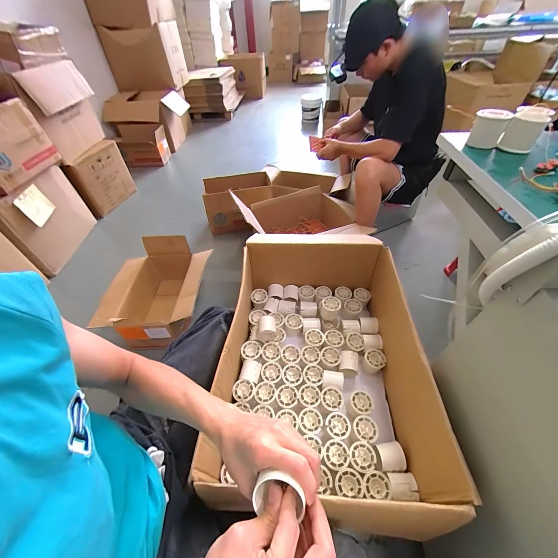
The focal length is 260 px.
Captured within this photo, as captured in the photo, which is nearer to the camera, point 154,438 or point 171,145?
point 154,438

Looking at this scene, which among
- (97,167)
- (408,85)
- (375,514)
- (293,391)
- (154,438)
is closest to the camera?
(375,514)

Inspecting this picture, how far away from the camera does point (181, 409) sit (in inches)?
13.49

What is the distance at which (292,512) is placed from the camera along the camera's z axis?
0.760 ft

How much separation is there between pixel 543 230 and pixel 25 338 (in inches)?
22.50

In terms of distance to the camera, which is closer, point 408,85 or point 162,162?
point 408,85

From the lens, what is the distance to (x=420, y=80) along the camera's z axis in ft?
3.95

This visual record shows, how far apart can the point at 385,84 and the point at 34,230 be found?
5.911 feet

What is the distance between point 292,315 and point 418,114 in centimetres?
98.7

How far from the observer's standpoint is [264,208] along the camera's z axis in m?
1.39

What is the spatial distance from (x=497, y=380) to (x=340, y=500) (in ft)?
1.94

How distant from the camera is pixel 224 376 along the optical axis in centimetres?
55.0

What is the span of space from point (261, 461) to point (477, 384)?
0.73 meters

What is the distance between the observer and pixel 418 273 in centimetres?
127.4

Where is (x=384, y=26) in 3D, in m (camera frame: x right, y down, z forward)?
(0.426, -1.018, 1.029)

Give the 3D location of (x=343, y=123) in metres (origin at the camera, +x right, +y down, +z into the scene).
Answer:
(0.347, -0.836, 1.370)

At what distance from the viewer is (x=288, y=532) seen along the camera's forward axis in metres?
0.21

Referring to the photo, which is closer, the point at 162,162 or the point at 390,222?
the point at 390,222

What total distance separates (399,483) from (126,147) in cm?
256.7

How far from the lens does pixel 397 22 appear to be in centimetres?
104.8

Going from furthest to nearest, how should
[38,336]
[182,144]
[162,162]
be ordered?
[182,144]
[162,162]
[38,336]

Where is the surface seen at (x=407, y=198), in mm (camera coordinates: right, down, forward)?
(673, -420, 1333)

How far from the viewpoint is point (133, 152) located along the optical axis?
2.14 metres
